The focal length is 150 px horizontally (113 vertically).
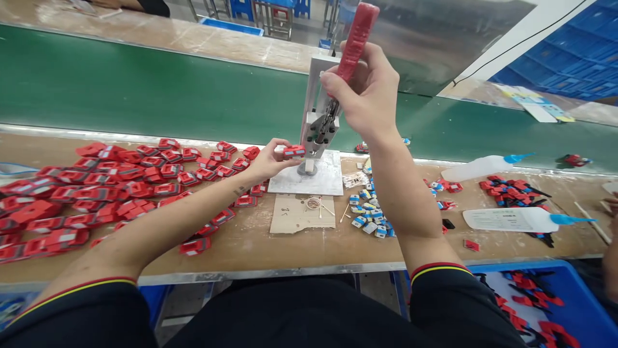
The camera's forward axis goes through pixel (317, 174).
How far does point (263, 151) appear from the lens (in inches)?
12.12

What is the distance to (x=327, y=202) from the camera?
1.334 feet

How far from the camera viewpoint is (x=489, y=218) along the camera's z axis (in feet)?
1.35

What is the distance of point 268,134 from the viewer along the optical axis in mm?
924

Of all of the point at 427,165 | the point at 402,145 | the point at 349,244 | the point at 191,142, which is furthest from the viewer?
the point at 427,165

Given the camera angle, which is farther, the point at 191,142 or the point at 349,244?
the point at 191,142

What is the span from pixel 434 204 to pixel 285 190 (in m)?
0.31

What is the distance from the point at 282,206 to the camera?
385 mm

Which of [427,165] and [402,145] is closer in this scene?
[402,145]

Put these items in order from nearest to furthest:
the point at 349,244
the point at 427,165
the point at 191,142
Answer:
the point at 349,244, the point at 191,142, the point at 427,165

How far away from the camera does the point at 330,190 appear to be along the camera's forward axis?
41.1 centimetres

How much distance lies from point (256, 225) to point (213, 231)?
0.09 m

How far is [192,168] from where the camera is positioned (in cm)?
39.2

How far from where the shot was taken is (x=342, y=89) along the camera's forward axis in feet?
0.55

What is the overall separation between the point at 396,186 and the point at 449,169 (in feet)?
1.57

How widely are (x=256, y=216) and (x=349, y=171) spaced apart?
305 millimetres

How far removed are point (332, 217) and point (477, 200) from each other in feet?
1.77

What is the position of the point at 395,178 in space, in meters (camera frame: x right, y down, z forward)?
(0.106, 0.007, 0.206)

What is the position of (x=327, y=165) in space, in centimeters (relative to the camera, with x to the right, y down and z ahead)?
(2.8, -3.6, 44.9)

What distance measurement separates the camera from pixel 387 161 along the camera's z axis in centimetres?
19.9

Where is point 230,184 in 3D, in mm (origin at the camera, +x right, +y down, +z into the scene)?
(-154, 23, 267)

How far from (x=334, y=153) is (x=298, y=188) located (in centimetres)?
19.1
